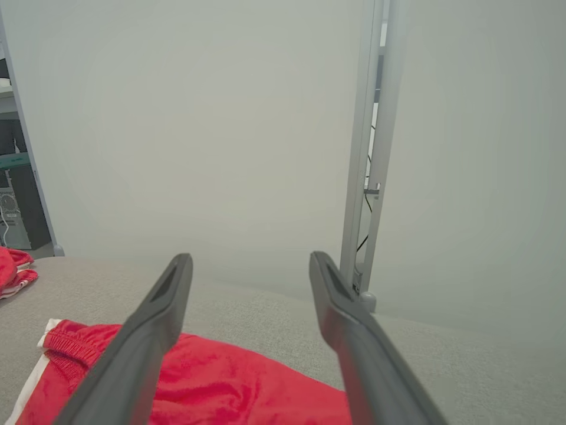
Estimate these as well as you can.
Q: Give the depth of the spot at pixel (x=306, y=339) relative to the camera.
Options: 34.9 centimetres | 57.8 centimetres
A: 34.9 centimetres
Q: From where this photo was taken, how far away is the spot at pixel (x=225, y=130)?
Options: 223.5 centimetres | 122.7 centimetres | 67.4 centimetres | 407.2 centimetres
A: 67.4 centimetres
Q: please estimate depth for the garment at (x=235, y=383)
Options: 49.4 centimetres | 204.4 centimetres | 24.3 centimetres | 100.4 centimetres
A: 24.3 centimetres
